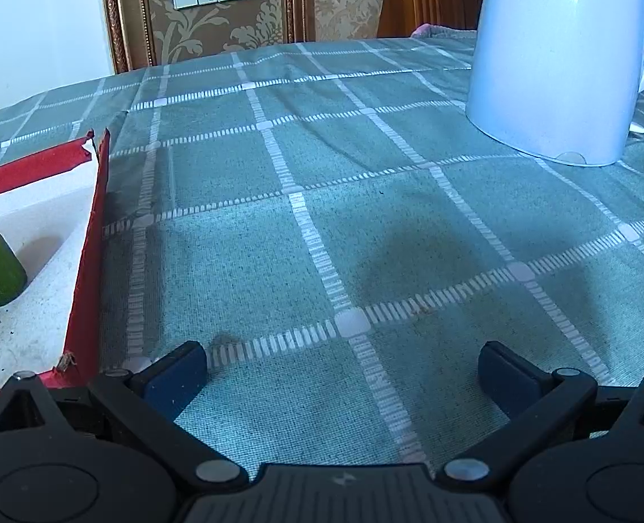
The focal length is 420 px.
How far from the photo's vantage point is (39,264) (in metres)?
0.20

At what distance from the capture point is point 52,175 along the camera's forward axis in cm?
23.8

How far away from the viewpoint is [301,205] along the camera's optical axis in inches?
9.16

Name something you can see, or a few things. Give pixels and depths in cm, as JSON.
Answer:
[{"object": "white electric kettle", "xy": [568, 16], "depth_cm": 21.6}]

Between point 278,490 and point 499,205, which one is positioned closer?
point 278,490

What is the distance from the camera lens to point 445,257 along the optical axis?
0.20 metres

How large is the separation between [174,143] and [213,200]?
0.316ft

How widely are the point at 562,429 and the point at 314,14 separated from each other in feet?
3.24

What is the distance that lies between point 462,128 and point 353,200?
0.14 m

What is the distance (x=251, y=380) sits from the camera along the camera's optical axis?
150 millimetres

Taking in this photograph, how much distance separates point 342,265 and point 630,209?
199 mm

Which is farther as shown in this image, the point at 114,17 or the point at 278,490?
the point at 114,17

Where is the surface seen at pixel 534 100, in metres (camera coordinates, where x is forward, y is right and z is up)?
(0.259, 0.151, 0.114)

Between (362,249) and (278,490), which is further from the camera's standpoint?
(362,249)

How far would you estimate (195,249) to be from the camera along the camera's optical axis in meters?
0.21

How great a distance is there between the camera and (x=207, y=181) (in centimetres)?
25.8

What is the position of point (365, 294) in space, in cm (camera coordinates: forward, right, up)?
(18.1, 1.9, -1.4)

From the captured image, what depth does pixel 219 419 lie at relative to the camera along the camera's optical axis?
138 mm
